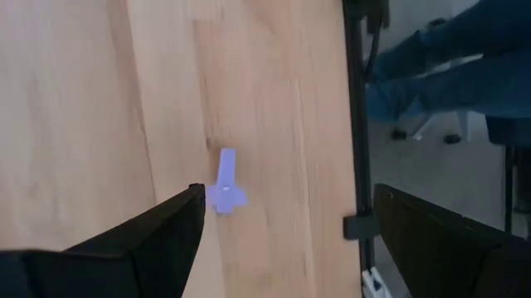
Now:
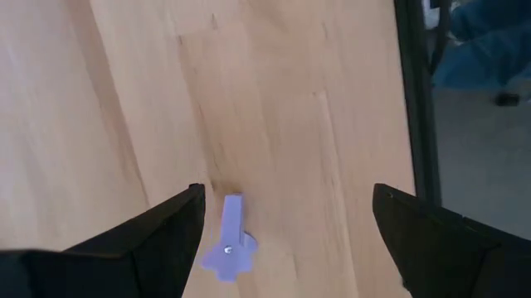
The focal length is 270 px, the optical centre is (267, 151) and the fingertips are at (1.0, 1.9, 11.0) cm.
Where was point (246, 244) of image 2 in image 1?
[238, 187]
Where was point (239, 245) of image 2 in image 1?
[235, 186]
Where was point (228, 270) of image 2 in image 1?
[227, 204]
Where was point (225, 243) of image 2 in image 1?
[223, 184]
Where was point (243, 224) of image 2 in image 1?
[236, 173]
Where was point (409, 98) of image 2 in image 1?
[351, 95]
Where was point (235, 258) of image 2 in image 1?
[231, 195]
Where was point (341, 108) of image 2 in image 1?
[308, 96]
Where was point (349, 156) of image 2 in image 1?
[312, 135]
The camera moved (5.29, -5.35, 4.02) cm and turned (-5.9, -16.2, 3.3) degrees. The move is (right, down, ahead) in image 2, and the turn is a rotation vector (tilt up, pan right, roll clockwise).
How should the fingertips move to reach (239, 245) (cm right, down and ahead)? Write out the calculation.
Same point in image 1: (235, 186)
Lens distortion: small
Corrected for the turn = (235, 186) rotated by (5.9, 16.2, -3.3) degrees = (313, 158)
Shift in y = 158 − 245 = -87 px
Pixels from centre = 158 − 151 = 7 px
Depth = (focal length × move down − pixels from centre × move ahead) ÷ shift = (270 × (-5.35) − 7 × 4.02) ÷ (-87) = (-1444.5 − 28.14) ÷ (-87) = -1472.64 ÷ (-87) = 16.9 cm
Right of the camera = (x − centre x) × depth ÷ focal length = (239 − 267) × 16.9 ÷ 270 = -1.8 cm
Down from the camera = (y − centre y) × depth ÷ focal length = (245 − 151) × 16.9 ÷ 270 = 5.9 cm
From the fingertips = (right, down, depth) − fingertips = (-1.8, 5.9, 16.9) − (1.0, 1.9, 11.0) = (-2.8, 4.0, 5.9) cm
Would the fingertips close on that exact spot? no
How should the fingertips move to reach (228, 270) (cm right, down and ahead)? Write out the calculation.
Same point in image 1: (227, 204)
Lens distortion: small
Corrected for the turn = (227, 204) rotated by (5.9, 16.2, -3.3) degrees = (306, 175)
Shift in y = 175 − 270 = -95 px
Pixels from centre = 175 − 151 = 24 px
Depth = (focal length × move down − pixels from centre × move ahead) ÷ shift = (270 × (-5.35) − 24 × 4.02) ÷ (-95) = (-1444.5 − 96.48) ÷ (-95) = -1540.98 ÷ (-95) = 16.2 cm
Right of the camera = (x − centre x) × depth ÷ focal length = (228 − 267) × 16.2 ÷ 270 = -2.3 cm
Down from the camera = (y − centre y) × depth ÷ focal length = (270 − 151) × 16.2 ÷ 270 = 7.1 cm
From the fingertips = (right, down, depth) − fingertips = (-2.3, 7.1, 16.2) − (1.0, 1.9, 11.0) = (-3.3, 5.2, 5.2) cm
Would the fingertips close on that exact spot? no
